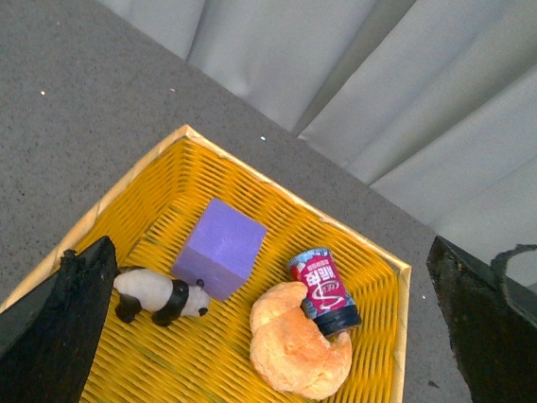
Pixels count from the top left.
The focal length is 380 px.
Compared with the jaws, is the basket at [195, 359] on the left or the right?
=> Left
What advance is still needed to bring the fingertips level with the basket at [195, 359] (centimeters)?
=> Approximately 12.1 centimeters
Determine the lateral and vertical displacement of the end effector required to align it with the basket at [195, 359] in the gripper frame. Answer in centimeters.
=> 4.3 centimeters to the left and 22.2 centimeters down
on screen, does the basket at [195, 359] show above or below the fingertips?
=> Below
